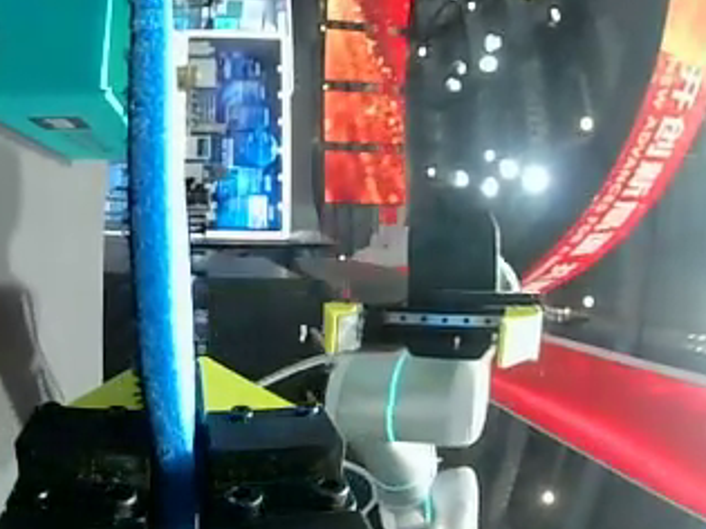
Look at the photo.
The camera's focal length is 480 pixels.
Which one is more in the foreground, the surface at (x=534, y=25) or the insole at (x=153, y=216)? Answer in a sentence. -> Between the insole at (x=153, y=216) and the surface at (x=534, y=25), the nearer to the camera turns out to be the insole at (x=153, y=216).
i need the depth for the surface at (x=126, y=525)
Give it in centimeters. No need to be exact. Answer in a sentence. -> From where the picture was taken, the surface at (x=126, y=525) is about 6 cm away.
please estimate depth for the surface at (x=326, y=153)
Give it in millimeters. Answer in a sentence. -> From the lens, the surface at (x=326, y=153) is about 6060 mm away.
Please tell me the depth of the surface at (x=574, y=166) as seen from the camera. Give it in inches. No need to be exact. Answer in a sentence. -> In this image, the depth of the surface at (x=574, y=166) is roughly 184 in.
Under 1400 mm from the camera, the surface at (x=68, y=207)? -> Yes.
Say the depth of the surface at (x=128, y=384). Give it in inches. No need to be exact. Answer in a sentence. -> The camera sees the surface at (x=128, y=384) at a depth of 4 in.
